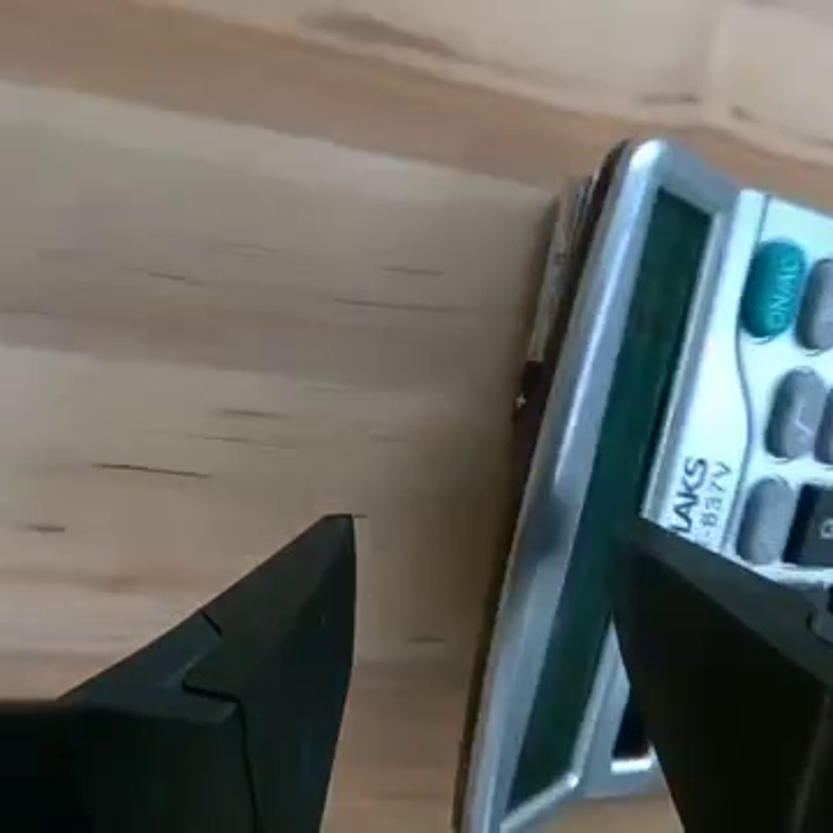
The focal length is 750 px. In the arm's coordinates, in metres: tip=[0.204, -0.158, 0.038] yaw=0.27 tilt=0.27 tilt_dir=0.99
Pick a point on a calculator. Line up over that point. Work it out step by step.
Calculator: at (785, 385)
Spot straight below the gripper: (426, 463)
Offset right in the picture: about 0.066 m
Offset up in the picture: about 0.017 m
Picture right, in the arm's axes = (cos(yaw), sin(yaw)) = (cos(0.27), sin(0.27)) = (0.964, 0.267)
Picture up, in the arm's axes = (-sin(yaw), cos(yaw)) = (-0.267, 0.964)
Move = offset right * picture right + offset up * picture up = 0.066 * (0.964, 0.267) + 0.017 * (-0.267, 0.964) = (0.059, 0.034) m
Goal = tip + move = (0.204, -0.158) + (0.059, 0.034) = (0.263, -0.124) m
Length of the move = sqrt(0.059^2 + 0.034^2) = 0.068 m
Already lined up (within 0.02 m)? 0.068 >= 0.02, so no
